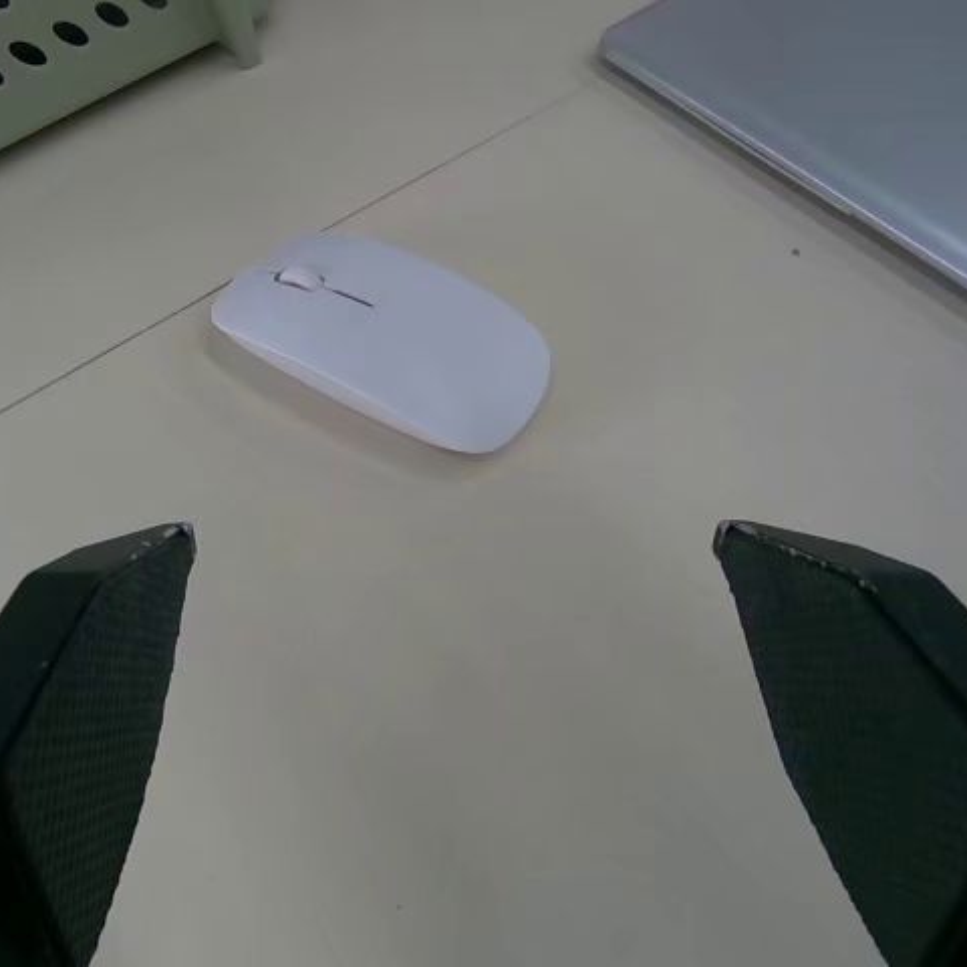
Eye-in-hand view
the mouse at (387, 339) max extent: 113 millimetres
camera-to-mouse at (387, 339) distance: 265 millimetres
